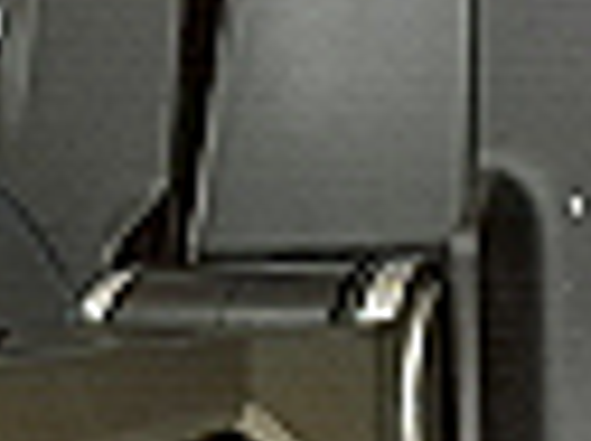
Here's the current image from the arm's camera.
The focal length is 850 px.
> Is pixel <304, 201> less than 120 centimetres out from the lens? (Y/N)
Y
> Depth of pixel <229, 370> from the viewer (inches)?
10.6 inches
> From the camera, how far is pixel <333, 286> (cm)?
36.5 centimetres
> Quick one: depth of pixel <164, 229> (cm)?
51.8 centimetres
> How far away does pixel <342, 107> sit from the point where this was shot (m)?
0.515 metres
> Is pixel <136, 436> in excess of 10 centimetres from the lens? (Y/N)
Y
